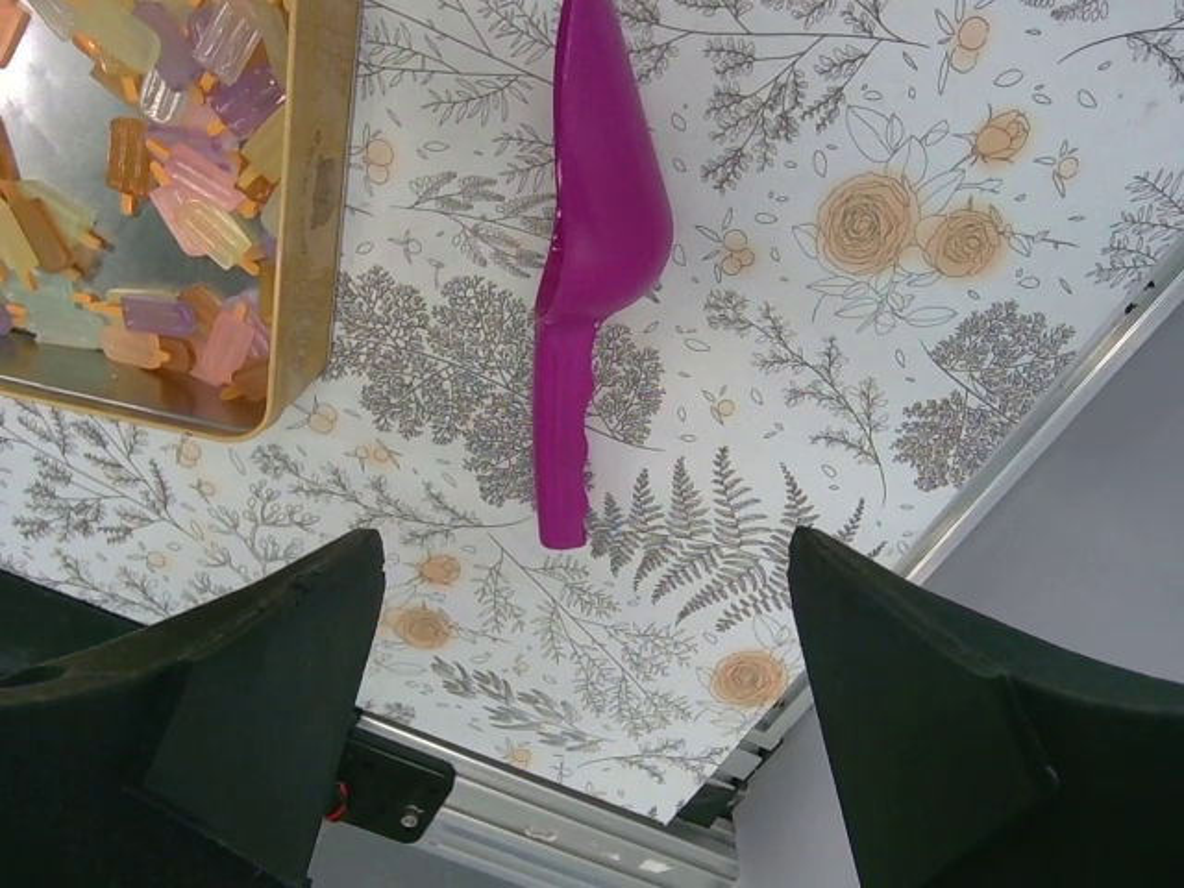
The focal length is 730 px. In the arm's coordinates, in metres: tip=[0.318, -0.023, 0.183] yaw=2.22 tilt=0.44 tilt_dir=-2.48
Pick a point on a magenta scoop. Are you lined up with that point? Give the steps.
Magenta scoop: at (615, 226)
Spot straight below the gripper: (594, 348)
Offset right in the image ≈ 0.007 m
Offset up in the image ≈ 0.047 m
Image right, in the arm's axes = (cos(yaw), sin(yaw)) = (cos(2.22), sin(2.22)) = (-0.605, 0.797)
Image up, in the arm's axes = (-sin(yaw), cos(yaw)) = (-0.797, -0.605)
Move = offset right × image right + offset up × image up = 0.007 × (-0.605, 0.797) + 0.047 × (-0.797, -0.605) = (-0.042, -0.023) m
Goal = tip + move = (0.318, -0.023) + (-0.042, -0.023) = (0.276, -0.046) m
Distance to move = √((-0.042)² + (-0.023)²) = 0.048 m
Lined up (within 0.02 m)? 0.048 ≥ 0.02, so no
